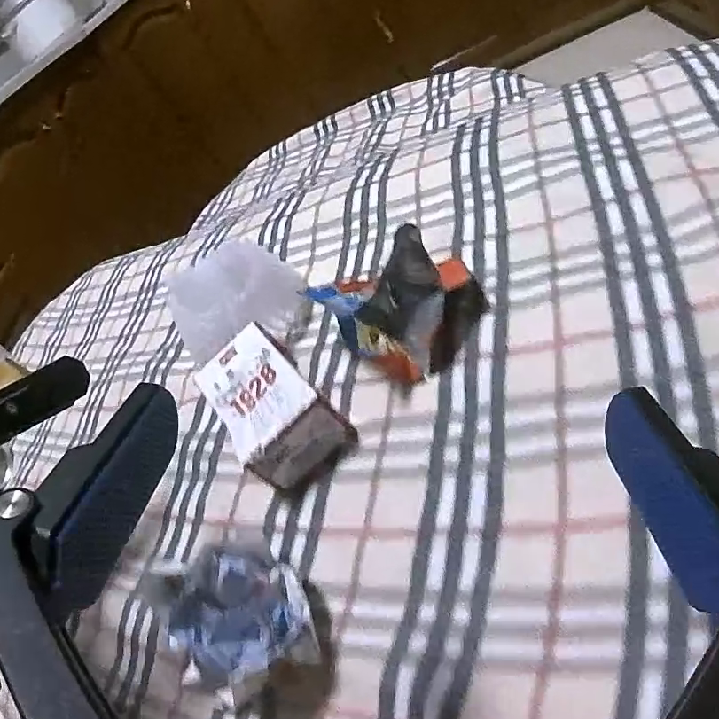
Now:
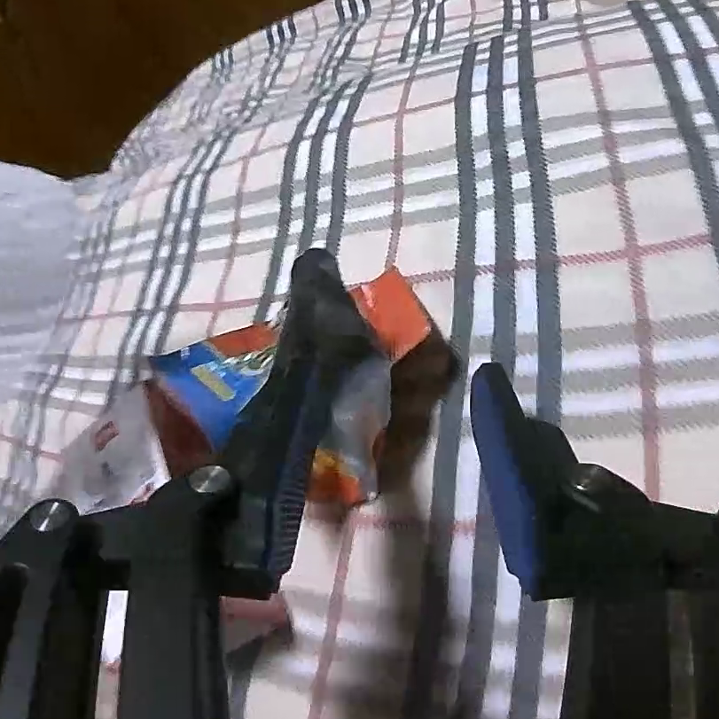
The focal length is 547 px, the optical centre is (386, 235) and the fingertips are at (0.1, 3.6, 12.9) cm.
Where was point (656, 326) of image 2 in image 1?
[559, 253]
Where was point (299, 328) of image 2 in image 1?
[391, 279]
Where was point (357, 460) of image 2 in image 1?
[419, 353]
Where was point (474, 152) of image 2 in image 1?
[462, 184]
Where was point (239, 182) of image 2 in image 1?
[314, 218]
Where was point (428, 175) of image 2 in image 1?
[436, 200]
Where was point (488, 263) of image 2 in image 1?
[470, 239]
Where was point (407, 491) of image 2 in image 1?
[447, 375]
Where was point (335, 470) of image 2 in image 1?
[406, 357]
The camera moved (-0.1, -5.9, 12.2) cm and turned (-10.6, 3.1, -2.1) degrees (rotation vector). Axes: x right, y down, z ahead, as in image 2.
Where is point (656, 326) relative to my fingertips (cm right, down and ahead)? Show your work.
Same point in image 1: (559, 253)
Lens distortion: large, but it has little effect on this depth
With the camera's turn undone = (559, 253) rotated by (10.6, -3.1, 2.1) degrees = (530, 157)
Disparity in y = 157 - 326 = -169 px
Pixels from centre = 157 - 235 = -78 px
Depth = (focal length · move down - pixels from centre · move ahead) / disparity = (547 · (-5.9) - (-78) · 12.2) / (-169) = (-3227.3 - (-951.6)) / (-169) = -2275.7 / (-169) = 13.5 cm
Right of the camera ≈ 7.4 cm
Down from the camera ≈ 2.5 cm
From the fingertips = (right, down, depth) - fingertips = (7.4, 2.5, 13.5) - (0.1, 3.6, 12.9) = (7.3, -1.1, 0.6) cm
Between the fingers? no
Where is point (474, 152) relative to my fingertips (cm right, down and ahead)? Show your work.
Same point in image 1: (462, 184)
Lens distortion: small
With the camera's turn undone = (462, 184) rotated by (10.6, -3.1, 2.1) degrees = (438, 82)
Disparity in y = 82 - 152 = -70 px
Pixels from centre = 82 - 235 = -153 px
Depth = (focal length · move down - pixels from centre · move ahead) / disparity = (547 · (-5.9) - (-153) · 12.2) / (-70) = (-3227.3 - (-1866.6)) / (-70) = -1360.7 / (-70) = 19.4 cm
Right of the camera = (x - centre x) · depth / focal length = (474 - 386) · 19.4 / 547 = 3.1 cm
Down from the camera = (y - centre y) · depth / focal length = (152 - 235) · 19.4 / 547 = -2.9 cm
From the fingertips = (right, down, depth) - fingertips = (3.1, -2.9, 19.4) - (0.1, 3.6, 12.9) = (3.0, -6.5, 6.5) cm
Between the fingers? no
